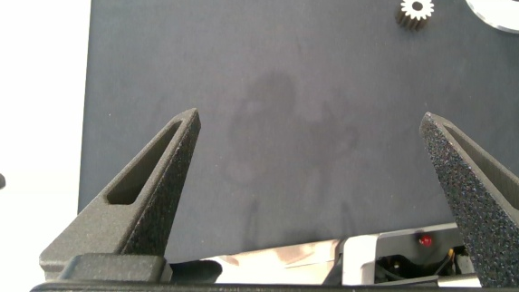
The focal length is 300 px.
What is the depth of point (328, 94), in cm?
38.4
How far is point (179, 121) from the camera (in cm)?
11.1
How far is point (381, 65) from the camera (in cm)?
39.4
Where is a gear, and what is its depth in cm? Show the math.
Position in the image: (416, 9)
Opposite edges: (400, 5), (429, 16)
Size in pixels = sqrt((429 - 400)^2 + (16 - 5)^2) = 31 px
Actual size ≈ 4.1 cm
Distance = focal length * actual size / size in pixels = 300 * 4.1 / 31 = 39.7 cm
